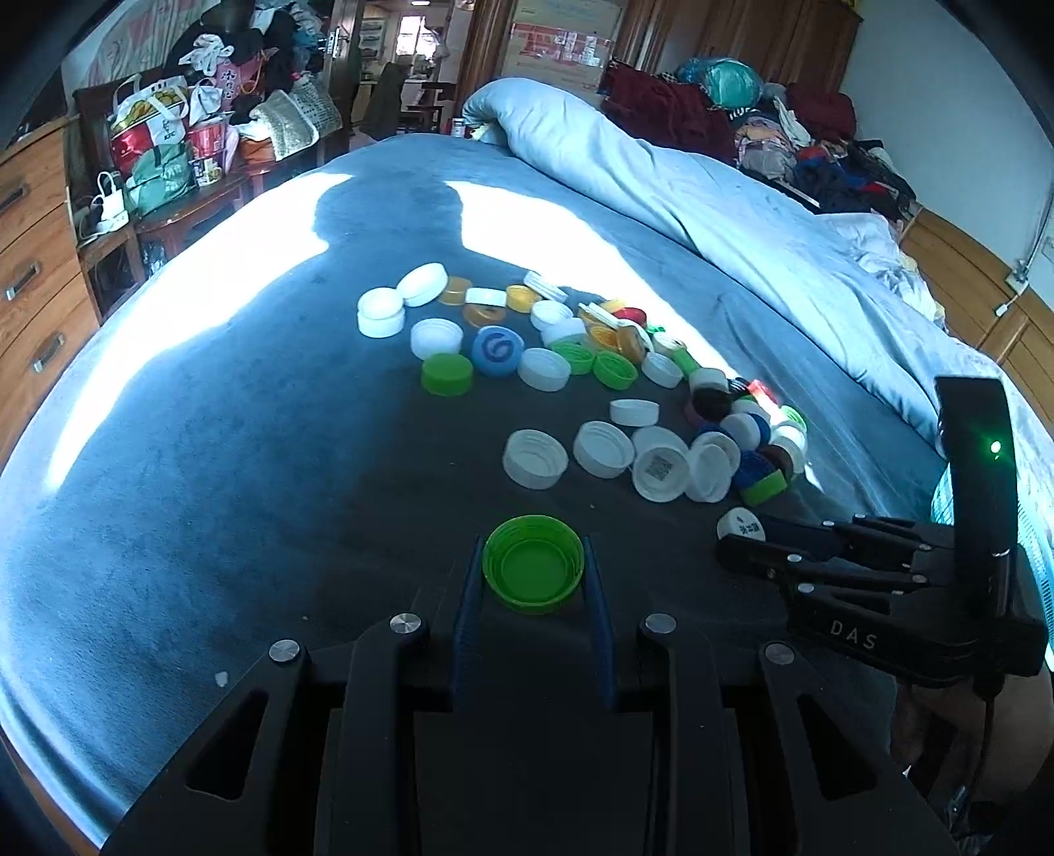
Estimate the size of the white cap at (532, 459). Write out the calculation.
Actual size ≈ 2.9 cm
Edges: (506, 446), (562, 474)
Apparent size = √((562 − 506)² + (474 − 446)²) = 63 px
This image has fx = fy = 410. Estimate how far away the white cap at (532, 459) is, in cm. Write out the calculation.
Depth = focal length × actual size ÷ apparent size = 410 × 2.9 ÷ 63 = 18.9 cm
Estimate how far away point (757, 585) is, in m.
0.179
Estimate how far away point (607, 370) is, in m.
0.258
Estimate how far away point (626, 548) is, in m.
0.181
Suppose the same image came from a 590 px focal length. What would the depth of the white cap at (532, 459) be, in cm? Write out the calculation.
Depth = focal length × actual size ÷ apparent size = 590 × 2.9 ÷ 63 = 27.2 cm
